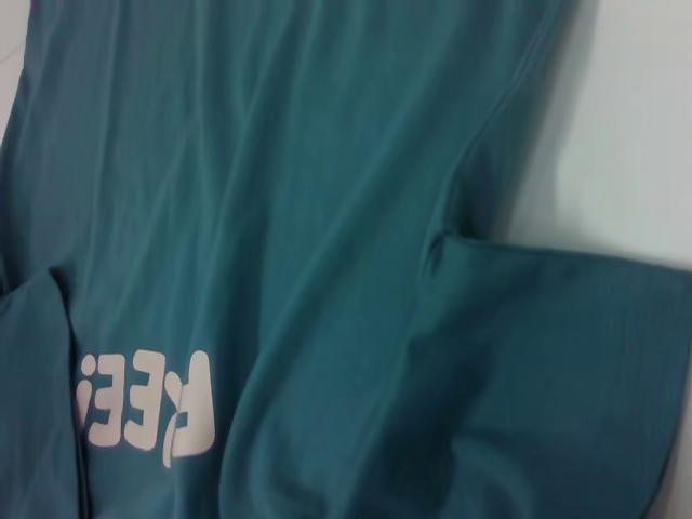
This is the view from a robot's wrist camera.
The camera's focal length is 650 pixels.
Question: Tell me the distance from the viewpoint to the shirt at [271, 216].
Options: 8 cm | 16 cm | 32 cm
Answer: 32 cm

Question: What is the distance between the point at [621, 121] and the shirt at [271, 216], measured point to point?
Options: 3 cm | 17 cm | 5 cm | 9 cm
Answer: 17 cm

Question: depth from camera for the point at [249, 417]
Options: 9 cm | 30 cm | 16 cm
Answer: 30 cm

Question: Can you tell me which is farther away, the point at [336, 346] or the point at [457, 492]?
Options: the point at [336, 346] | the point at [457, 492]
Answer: the point at [336, 346]

